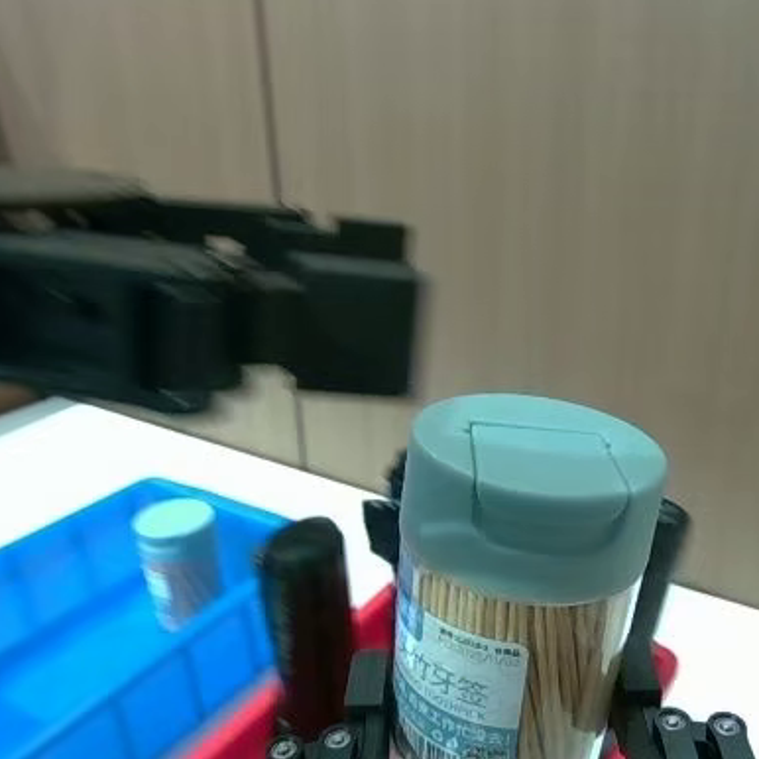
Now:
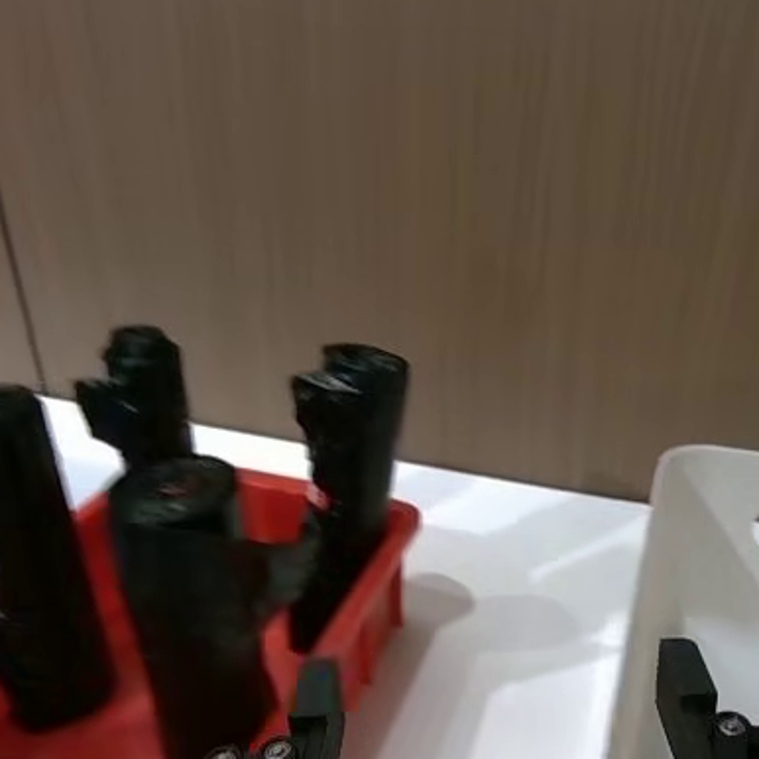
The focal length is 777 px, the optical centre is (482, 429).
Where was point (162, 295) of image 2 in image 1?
[420, 393]
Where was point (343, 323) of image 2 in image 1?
hidden
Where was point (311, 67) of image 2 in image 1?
[587, 191]
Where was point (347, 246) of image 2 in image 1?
[605, 361]
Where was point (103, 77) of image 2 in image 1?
[389, 196]
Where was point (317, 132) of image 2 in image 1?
[586, 252]
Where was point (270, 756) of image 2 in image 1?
on the gripper
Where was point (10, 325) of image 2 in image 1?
[283, 407]
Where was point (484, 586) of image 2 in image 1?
hidden
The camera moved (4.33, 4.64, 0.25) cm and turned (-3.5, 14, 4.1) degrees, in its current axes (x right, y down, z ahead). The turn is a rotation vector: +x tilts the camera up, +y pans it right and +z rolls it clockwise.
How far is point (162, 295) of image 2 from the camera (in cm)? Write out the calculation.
Same point in image 1: (420, 393)
Lens distortion: small
Corrected for the turn = (420, 393) rotated by (3.5, -14, -4.1) degrees = (216, 354)
Disparity in y = 354 − 295 = 59 px
Pixels from centre = 354 − 429 = -75 px
Depth = (focal length × move down − pixels from centre × move ahead) ÷ disparity = (777 × 4.64 − (-75) × 0.25) ÷ 59 = (3605.28 − (-18.75)) ÷ 59 = 3624.03 ÷ 59 = 61.4 cm
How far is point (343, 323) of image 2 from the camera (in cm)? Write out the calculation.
Same point in image 1: hidden, so can't triangulate
Estimated depth ≈ 58.5 cm
